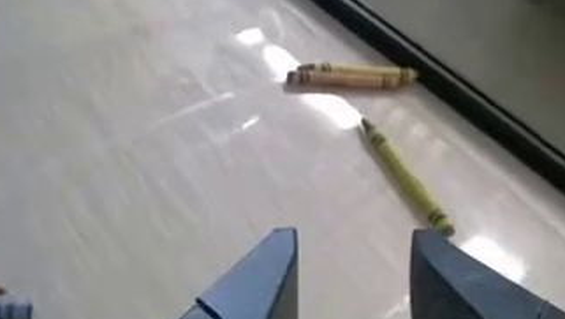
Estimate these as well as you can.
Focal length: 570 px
The front-to-back separation from the spot at [127, 110] back to the spot at [462, 27] is 2071 mm.
From the viewpoint of this photo, the spot at [507, 0] is 2694 mm away.
Depth-wise, of the spot at [266, 270] and the spot at [162, 157], the nearer is the spot at [266, 270].
Of the spot at [523, 194] and the spot at [139, 224], the camera is farther from the spot at [523, 194].
The spot at [507, 0] and the spot at [139, 224] sit about 2805 mm from each other.
